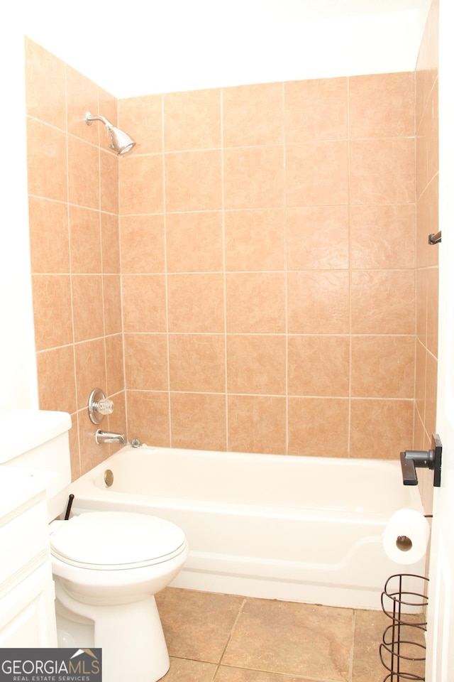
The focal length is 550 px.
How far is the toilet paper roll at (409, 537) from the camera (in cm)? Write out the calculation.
Endpoints: (406, 509), (406, 565)
True size ≈ 13.2 cm
Size in the image = 565 - 509 = 56 px
Depth = focal length * true size / size in the image = 550 * 13.2 / 56 = 129.6 cm
